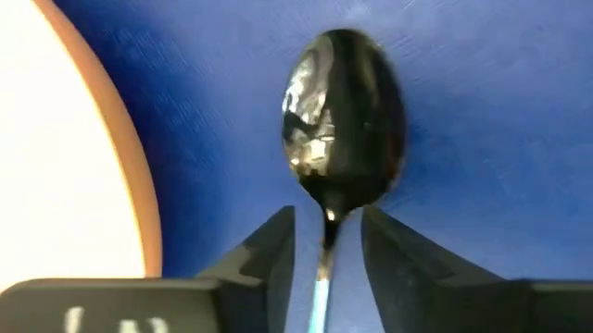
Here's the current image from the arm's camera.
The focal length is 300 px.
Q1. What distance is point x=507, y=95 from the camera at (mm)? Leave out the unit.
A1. 95

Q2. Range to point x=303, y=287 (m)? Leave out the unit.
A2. 0.144

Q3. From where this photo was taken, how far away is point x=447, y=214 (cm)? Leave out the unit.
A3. 11.3

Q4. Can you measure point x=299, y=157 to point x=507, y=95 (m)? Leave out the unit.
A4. 0.070

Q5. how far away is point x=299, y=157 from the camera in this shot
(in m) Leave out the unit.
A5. 0.102

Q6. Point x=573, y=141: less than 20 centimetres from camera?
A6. Yes

